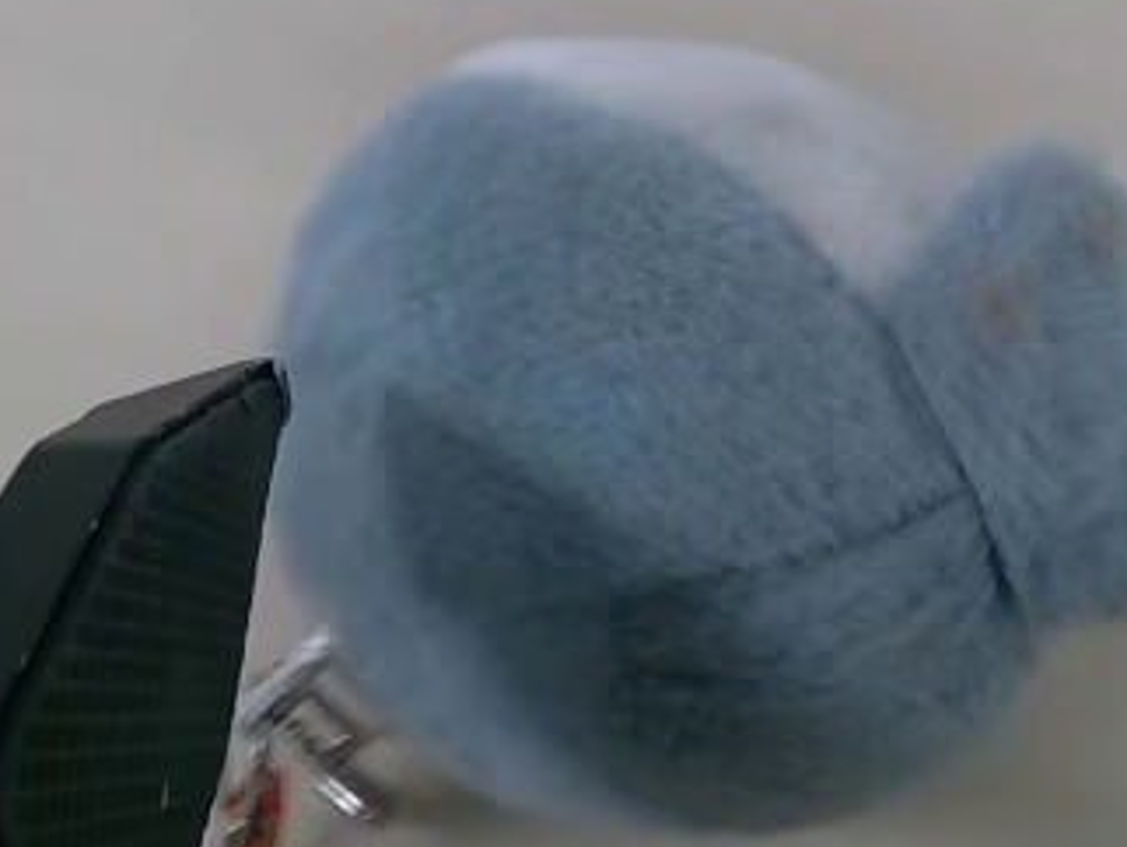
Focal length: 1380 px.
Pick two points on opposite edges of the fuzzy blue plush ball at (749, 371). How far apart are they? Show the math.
Physical size ~ 6.3 cm
Edge pixels: (740, 827), (756, 57)
Size in the image = sqrt((756 - 740)**2 + (827 - 57)**2) = 770 px
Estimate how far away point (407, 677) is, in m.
0.109
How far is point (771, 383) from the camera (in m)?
0.100
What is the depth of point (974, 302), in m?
0.099
